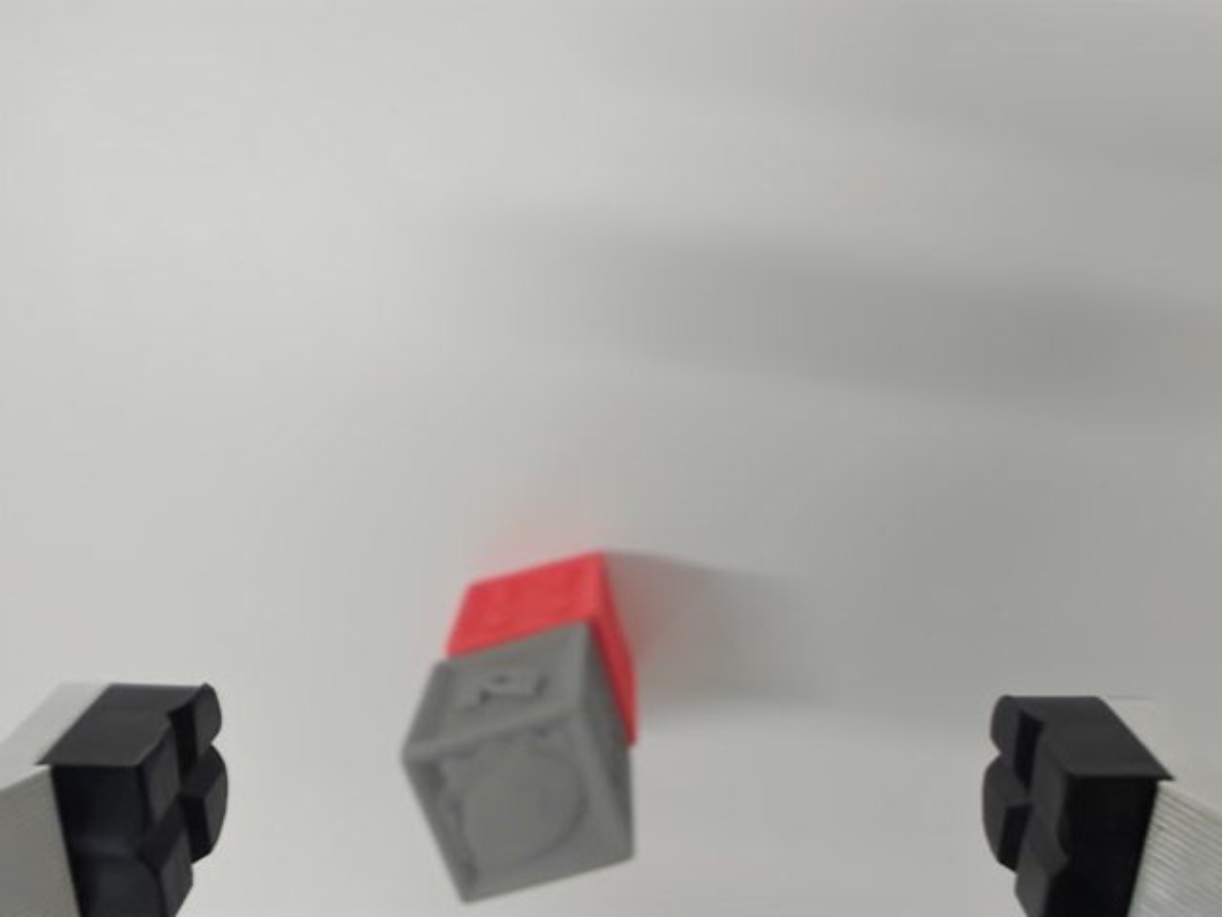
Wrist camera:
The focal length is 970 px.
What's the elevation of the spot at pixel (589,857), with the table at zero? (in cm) 10.7 cm
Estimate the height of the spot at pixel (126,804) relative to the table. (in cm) 27.0 cm
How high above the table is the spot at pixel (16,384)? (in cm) 0.0 cm
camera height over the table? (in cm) 34.9 cm
